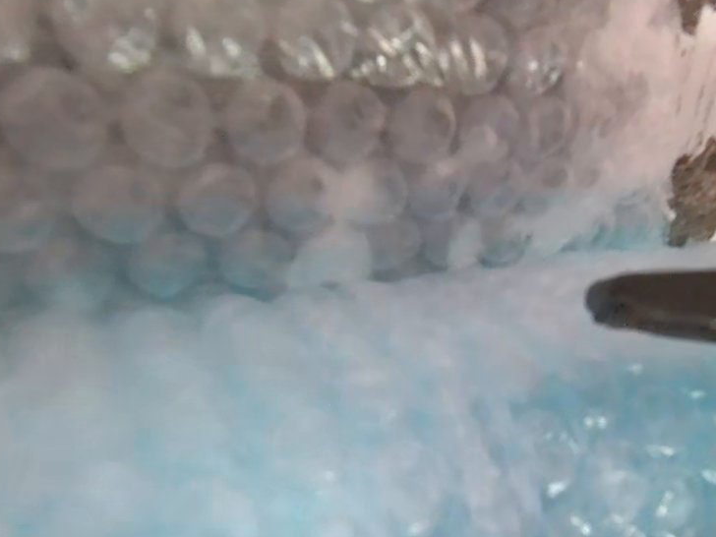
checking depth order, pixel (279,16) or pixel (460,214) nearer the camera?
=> pixel (279,16)
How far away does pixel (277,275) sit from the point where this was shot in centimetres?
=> 10.1 cm
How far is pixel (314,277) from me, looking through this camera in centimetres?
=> 10.3 cm
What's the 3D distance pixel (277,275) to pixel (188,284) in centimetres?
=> 1.2 cm
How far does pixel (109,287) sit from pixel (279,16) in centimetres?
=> 3.8 cm
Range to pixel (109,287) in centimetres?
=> 9.2 cm
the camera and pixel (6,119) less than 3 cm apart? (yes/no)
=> no
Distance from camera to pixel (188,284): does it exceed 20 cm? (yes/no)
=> no
